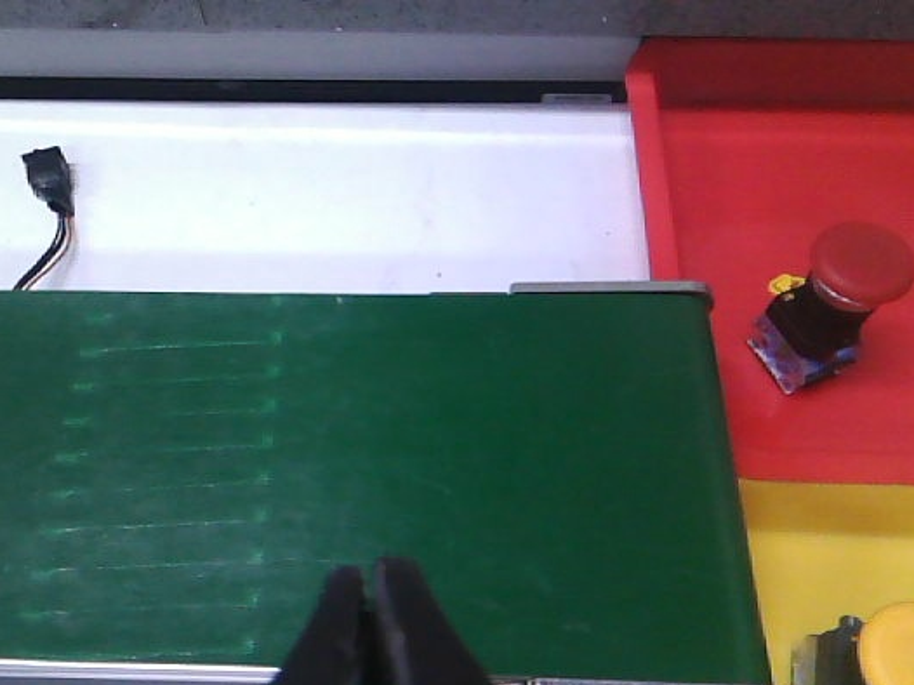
For the yellow tray at <841, 548> to come early in a sideways sweep across the picture, which side should the sweep start on, right or left? right
If this photo were turned upside down, which would then appear lower in it: the red button at <861, 259> or the yellow button at <895, 635>? the red button
